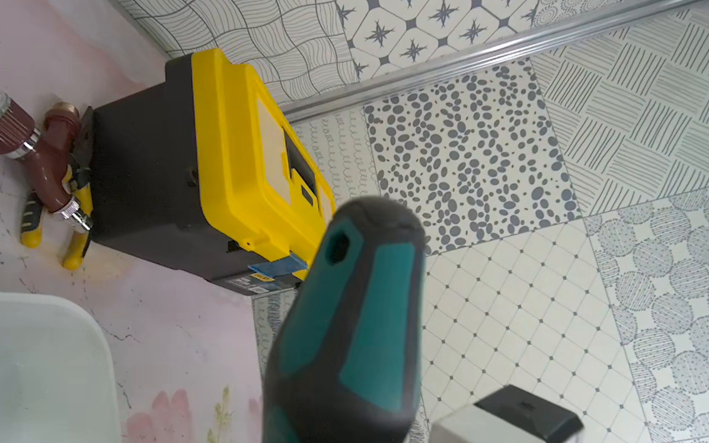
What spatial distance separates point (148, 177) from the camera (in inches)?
15.16

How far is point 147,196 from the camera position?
0.381 metres

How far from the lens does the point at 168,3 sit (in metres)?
0.593

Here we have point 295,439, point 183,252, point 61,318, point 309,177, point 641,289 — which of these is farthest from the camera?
point 641,289

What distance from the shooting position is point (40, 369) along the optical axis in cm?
29.3

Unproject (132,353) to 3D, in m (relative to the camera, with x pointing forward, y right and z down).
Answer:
(0.411, -0.230, 0.130)

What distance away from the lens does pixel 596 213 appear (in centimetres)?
69.7

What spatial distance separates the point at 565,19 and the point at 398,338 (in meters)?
0.891

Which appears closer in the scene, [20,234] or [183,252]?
[20,234]

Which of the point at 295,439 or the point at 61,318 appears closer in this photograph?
the point at 295,439

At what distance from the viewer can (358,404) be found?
6.9 cm

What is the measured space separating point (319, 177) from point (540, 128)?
0.438 m

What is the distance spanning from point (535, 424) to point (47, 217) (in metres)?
0.406

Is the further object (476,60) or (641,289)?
(476,60)

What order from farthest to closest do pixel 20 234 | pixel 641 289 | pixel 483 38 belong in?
1. pixel 483 38
2. pixel 641 289
3. pixel 20 234

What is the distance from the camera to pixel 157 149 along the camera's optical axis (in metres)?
0.389

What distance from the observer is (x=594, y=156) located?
725 millimetres

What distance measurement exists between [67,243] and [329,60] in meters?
0.540

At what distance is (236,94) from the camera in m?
0.399

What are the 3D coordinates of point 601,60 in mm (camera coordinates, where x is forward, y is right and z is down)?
(770, 469, -282)

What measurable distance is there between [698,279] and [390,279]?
0.789 meters

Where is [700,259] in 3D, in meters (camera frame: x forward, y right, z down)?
(0.640, 0.573, 0.061)

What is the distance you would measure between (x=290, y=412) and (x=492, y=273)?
69.5 cm
